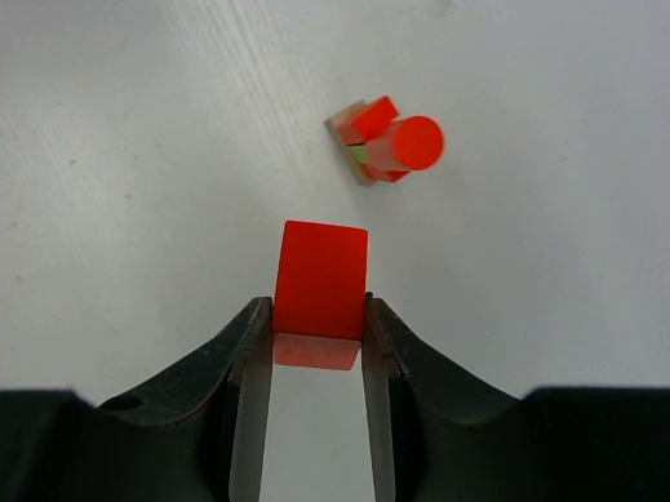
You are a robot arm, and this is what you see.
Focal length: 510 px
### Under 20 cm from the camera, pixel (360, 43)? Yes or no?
no

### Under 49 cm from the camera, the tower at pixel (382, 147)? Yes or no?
yes

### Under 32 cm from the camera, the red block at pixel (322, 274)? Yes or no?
yes

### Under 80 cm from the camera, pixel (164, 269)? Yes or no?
yes

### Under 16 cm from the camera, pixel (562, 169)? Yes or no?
no

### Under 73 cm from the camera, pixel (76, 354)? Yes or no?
yes

